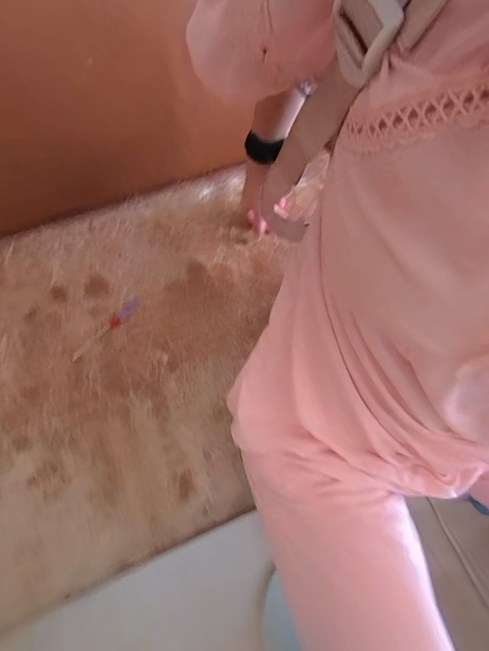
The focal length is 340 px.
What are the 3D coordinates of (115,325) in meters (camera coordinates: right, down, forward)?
(-0.202, 0.000, 0.535)

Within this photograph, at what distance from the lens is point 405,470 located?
34.7cm

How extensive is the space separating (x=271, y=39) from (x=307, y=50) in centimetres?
2.0

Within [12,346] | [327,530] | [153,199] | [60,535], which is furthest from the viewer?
[153,199]

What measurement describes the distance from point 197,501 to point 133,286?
34.4 cm

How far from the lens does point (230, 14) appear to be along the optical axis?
18.0 cm

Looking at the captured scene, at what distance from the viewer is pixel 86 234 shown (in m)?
0.62

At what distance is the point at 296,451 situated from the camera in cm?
34.4

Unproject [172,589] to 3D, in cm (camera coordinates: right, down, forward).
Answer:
(-11.2, 40.7, 52.9)

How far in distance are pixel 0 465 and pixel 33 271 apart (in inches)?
12.06

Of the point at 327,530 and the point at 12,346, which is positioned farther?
the point at 12,346

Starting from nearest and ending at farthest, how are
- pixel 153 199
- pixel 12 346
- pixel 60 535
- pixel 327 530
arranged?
pixel 327 530, pixel 60 535, pixel 12 346, pixel 153 199

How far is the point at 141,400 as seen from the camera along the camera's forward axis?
483mm

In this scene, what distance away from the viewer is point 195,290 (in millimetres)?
566

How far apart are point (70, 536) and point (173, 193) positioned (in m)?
0.57

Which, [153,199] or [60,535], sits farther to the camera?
[153,199]

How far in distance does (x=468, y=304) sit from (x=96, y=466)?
450mm

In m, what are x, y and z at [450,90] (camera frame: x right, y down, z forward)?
(0.075, -0.086, 0.126)

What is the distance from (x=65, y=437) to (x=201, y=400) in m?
0.19

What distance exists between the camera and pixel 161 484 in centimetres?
43.5

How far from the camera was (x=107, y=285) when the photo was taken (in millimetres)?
574

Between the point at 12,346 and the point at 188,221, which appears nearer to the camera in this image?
the point at 12,346

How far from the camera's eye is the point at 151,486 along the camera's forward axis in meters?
0.43
